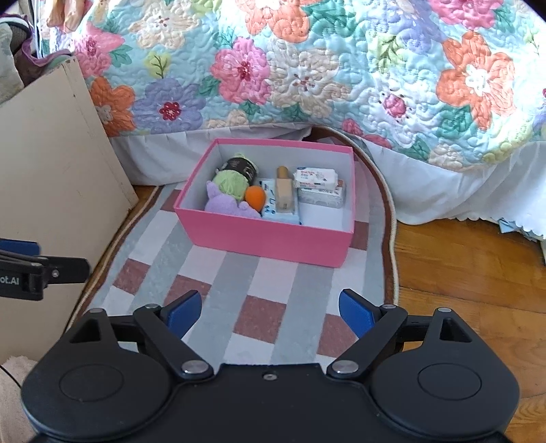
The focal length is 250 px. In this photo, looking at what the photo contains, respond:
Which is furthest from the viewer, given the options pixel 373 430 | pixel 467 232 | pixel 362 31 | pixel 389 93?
pixel 467 232

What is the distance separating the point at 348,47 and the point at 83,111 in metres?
0.435

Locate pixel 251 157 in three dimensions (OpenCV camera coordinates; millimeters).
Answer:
(-34, -151, 480)

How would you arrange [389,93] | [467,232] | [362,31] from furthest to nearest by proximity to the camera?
[467,232], [389,93], [362,31]

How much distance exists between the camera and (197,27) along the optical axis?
34.8cm

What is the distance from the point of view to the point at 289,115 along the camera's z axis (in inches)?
16.86

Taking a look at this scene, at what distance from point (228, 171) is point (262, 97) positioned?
0.499 ft

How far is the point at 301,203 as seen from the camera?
1.552ft

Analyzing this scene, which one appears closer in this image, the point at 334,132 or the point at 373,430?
the point at 373,430

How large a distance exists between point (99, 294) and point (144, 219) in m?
0.183

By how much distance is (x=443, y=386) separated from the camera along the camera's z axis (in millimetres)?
42

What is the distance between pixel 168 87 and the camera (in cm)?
40.1

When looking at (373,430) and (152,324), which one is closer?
(373,430)

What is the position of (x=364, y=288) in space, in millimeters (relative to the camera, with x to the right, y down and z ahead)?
(152, 84, 380)

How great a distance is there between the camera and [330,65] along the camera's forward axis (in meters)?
0.300

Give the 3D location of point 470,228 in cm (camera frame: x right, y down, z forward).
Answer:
(43.8, -1.5, 43.0)

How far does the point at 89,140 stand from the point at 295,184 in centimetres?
39.1

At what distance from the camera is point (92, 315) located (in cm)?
7.4

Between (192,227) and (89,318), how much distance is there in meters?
0.329

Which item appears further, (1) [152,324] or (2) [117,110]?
(2) [117,110]

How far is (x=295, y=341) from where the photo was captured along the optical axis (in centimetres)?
34.4

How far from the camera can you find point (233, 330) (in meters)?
0.357

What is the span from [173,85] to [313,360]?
53.1 cm
